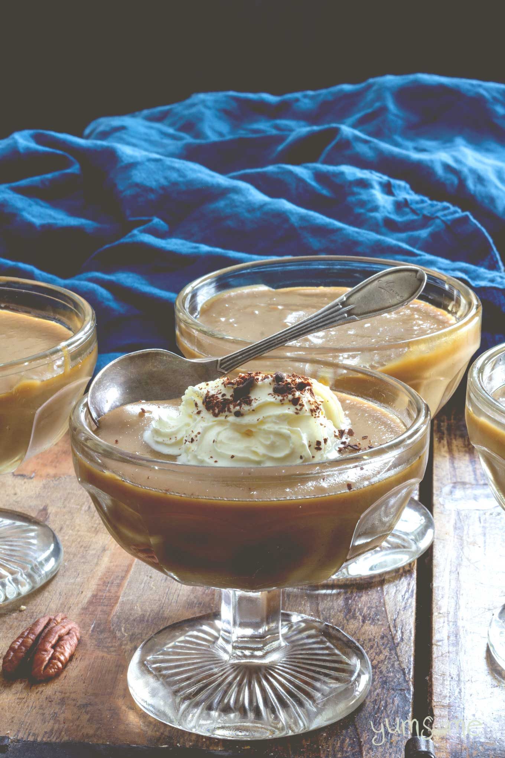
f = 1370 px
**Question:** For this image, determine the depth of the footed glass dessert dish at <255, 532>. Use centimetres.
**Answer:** Depth: 35 cm.

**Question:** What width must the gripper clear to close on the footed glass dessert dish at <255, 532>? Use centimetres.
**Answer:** Maybe 10 cm.

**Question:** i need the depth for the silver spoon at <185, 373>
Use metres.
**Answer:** Roughly 0.41 m.

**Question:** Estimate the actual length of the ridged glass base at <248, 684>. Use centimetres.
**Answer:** Maybe 7 cm.

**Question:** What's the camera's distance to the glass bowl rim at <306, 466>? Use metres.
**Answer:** 0.35 m.

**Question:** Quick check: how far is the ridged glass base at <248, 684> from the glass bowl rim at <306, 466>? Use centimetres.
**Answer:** About 8 cm, straight-line.

